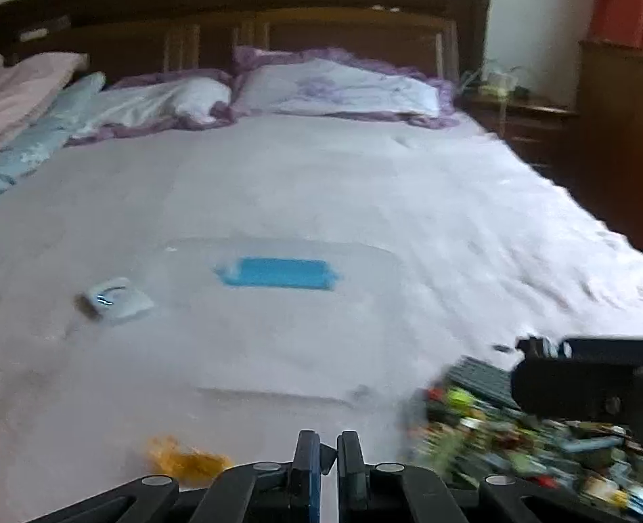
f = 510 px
Measure the straight-line distance from the point at (76,445) to the point at (497,1).
(A) 1.15 m (B) 2.16 m (C) 4.05 m
(B) 2.16 m
Can you tell how far the point at (76,445) is from the camera?
(A) 0.18 m (B) 1.76 m (C) 0.82 m (D) 0.38 m
(D) 0.38 m
Range to the point at (426,180)?
(A) 0.55 m (B) 1.03 m
(B) 1.03 m
how far away is the point at (189,47) from the point at (494,141)
(A) 1.17 m (B) 0.35 m (C) 0.64 m (D) 0.19 m
(A) 1.17 m
Say whether the point at (494,141) sits closer to the lens than the point at (189,47) does.
(A) No (B) Yes
(B) Yes
Depth difference? the point at (182,56) vs. the point at (407,406).
(A) 0.70 m (B) 1.35 m (C) 2.59 m
(B) 1.35 m
